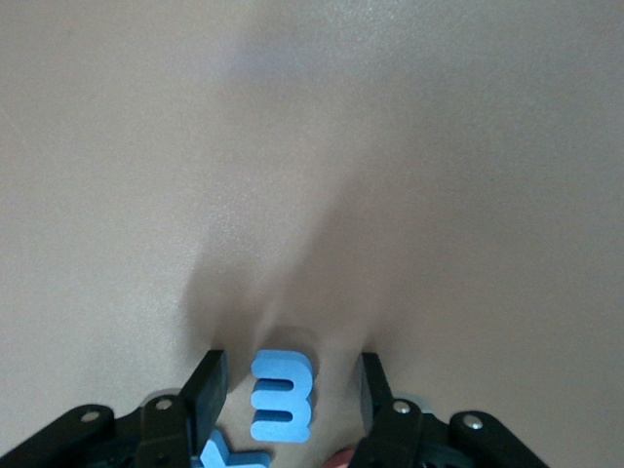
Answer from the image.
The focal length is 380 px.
The distance from the camera to the blue letter at x=281, y=395 is 14.8 cm.
Side to side, the width of the blue letter at x=281, y=395 is about 2.3 cm.
A ruler laid along the blue letter at x=281, y=395 would read about 3.8 cm.
